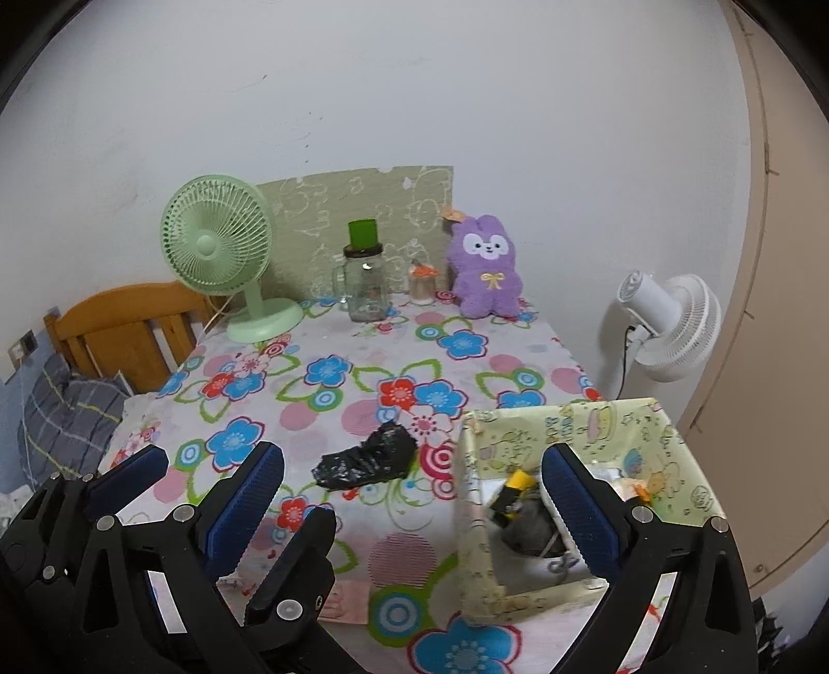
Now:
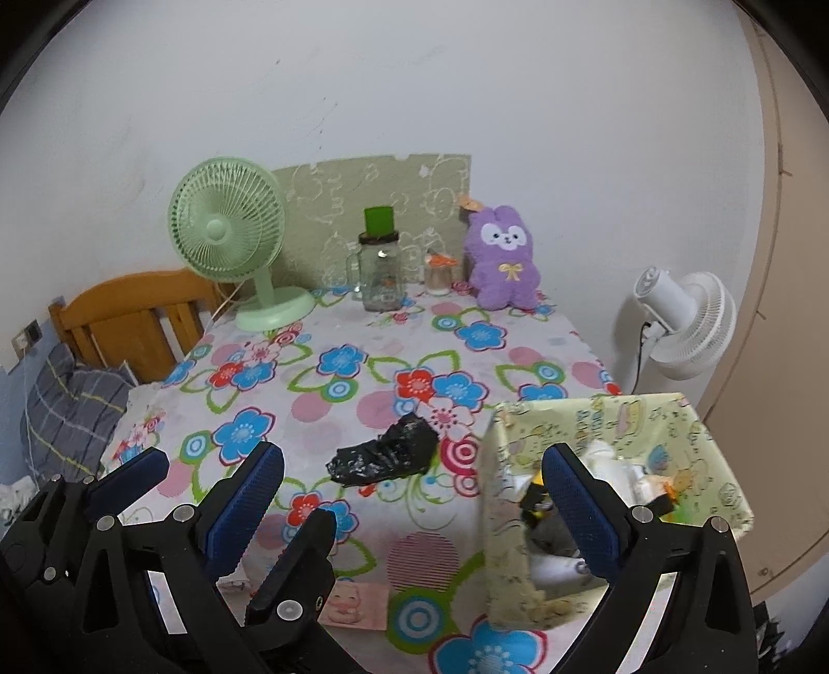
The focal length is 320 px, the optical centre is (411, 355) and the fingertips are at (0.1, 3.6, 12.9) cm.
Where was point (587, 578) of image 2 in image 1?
[562, 577]
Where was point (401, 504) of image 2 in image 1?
[382, 507]
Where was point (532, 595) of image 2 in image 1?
[493, 590]
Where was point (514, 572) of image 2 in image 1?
[477, 568]
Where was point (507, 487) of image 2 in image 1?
[472, 490]
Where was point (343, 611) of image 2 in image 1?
[327, 606]
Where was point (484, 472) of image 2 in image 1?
[457, 476]
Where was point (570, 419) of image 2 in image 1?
[539, 426]
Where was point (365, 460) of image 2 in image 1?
[348, 466]
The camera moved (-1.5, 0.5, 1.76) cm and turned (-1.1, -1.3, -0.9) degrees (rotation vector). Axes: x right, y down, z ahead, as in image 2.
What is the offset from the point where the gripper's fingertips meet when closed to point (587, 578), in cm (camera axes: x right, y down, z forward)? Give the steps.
Same point in image 1: (562, 577)
Lens distortion: too large to triangulate
Depth ≈ 17.5 cm
Right of the camera ≈ 13.7 cm
Down from the camera ≈ 17.3 cm
From the fingertips = (right, down, depth) − fingertips = (13.7, 17.3, 17.5) − (0.1, 3.6, 12.9) = (13.6, 13.7, 4.6) cm
Would the fingertips close on that exact spot? no
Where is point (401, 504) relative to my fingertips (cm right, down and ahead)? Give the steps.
Same point in image 1: (382, 507)
Lens distortion: too large to triangulate
Depth ≈ 26.7 cm
Right of the camera ≈ -0.9 cm
Down from the camera ≈ 13.4 cm
From the fingertips = (right, down, depth) − fingertips = (-0.9, 13.4, 26.7) − (0.1, 3.6, 12.9) = (-1.0, 9.8, 13.8) cm
Would the fingertips close on that exact spot? no
